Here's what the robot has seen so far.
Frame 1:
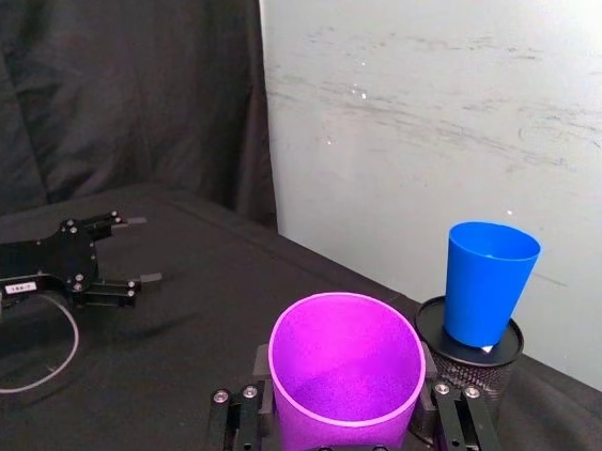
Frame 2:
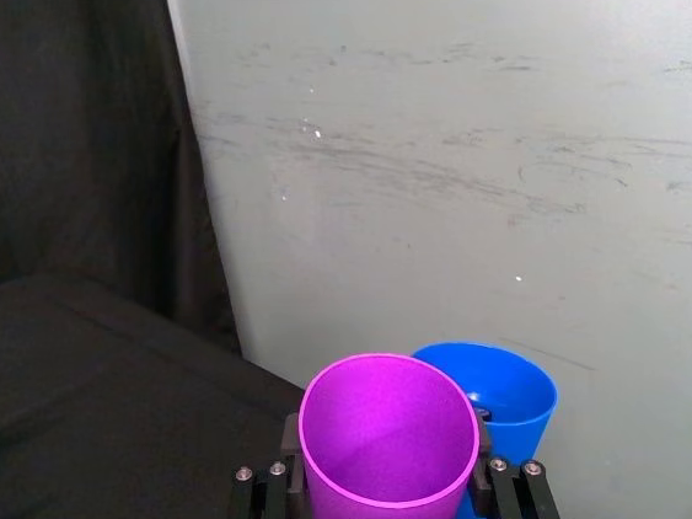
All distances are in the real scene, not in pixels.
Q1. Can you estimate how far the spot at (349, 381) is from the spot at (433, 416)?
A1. roughly 1.2 inches

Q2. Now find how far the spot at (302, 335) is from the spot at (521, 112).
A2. roughly 22.2 inches

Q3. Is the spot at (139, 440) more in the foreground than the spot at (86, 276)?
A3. yes

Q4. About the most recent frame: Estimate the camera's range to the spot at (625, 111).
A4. roughly 17.9 inches

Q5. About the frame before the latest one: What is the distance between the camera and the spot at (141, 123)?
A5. roughly 32.2 inches

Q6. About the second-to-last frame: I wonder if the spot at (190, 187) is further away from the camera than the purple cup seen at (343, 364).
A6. yes

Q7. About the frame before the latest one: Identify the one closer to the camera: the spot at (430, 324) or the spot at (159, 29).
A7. the spot at (430, 324)

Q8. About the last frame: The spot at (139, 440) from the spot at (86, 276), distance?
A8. roughly 16.0 inches

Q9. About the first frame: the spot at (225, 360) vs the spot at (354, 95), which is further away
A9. the spot at (354, 95)

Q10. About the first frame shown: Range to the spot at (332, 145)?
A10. roughly 36.3 inches

